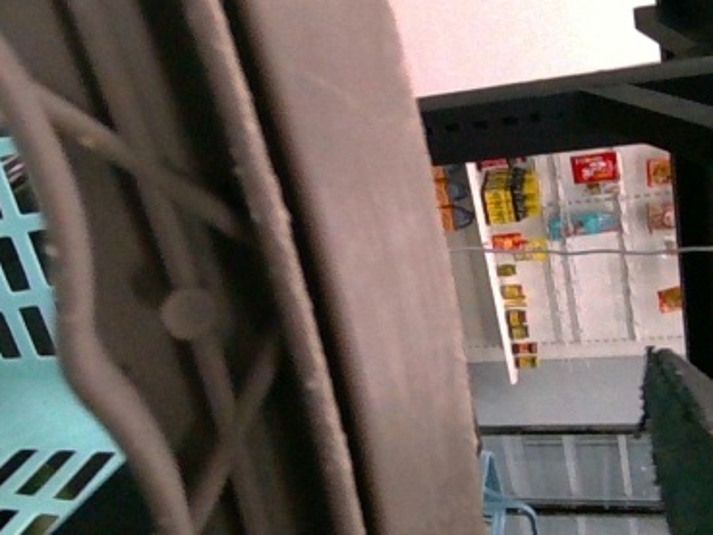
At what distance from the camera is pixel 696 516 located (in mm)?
86

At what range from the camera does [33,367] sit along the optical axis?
0.977 ft

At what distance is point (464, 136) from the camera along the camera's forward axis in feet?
2.195

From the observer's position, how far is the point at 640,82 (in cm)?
60.2

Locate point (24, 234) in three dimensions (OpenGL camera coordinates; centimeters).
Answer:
(-11.7, 1.2, -27.6)

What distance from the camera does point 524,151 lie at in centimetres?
66.4

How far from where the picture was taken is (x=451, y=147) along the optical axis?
678mm

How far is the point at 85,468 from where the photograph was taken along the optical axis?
26.8 cm

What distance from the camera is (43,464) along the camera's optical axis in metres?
0.274

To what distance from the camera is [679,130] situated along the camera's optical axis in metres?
0.532

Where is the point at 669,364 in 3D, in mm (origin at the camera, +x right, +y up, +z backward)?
(38, -12, -93)

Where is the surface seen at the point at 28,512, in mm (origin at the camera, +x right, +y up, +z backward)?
(-103, -77, -253)
